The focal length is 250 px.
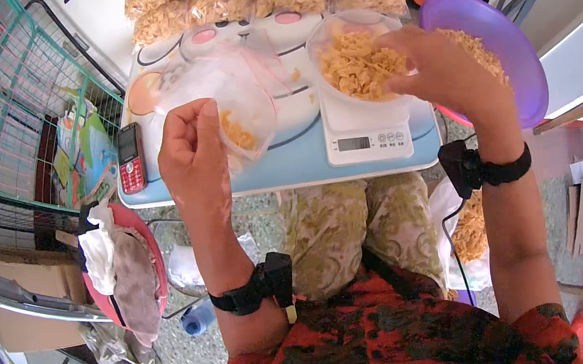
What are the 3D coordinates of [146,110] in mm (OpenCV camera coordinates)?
(-272, -124, 394)

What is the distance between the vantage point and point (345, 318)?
0.26 meters

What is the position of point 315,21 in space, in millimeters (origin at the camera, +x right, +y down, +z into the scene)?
(37, -303, 405)

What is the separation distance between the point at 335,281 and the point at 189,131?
0.29 meters

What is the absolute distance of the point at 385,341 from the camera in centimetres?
21.5

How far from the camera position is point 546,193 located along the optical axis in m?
0.78

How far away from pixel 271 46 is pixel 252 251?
68.9 cm

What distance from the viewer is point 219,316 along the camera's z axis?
25.8cm

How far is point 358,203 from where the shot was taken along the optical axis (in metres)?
0.37

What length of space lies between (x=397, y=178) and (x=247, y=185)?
0.25m

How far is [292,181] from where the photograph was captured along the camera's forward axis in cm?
35.8

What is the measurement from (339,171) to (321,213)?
0.214 feet

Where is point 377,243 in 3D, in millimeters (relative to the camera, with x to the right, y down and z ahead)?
(154, 114, 431)

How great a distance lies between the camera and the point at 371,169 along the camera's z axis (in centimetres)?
35.4

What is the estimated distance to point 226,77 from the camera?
368 millimetres

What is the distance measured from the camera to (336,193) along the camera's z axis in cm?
36.2

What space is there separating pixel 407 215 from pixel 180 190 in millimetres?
354
